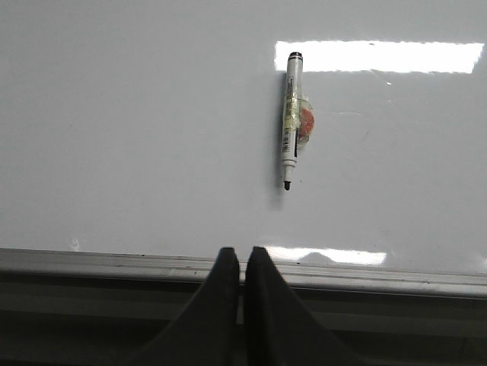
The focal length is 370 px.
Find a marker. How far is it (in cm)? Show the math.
Location: (291, 122)
Edge pixels: (288, 190), (294, 52)
Apparent span = √((294 − 288)² + (190 − 52)²) = 138 px
Physical span ≈ 13.4 cm
Distance = focal length × physical span / apparent span = 370 × 13.4 / 138 = 35.9 cm
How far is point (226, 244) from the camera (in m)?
0.333
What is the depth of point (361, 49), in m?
0.390
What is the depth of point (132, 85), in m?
0.372
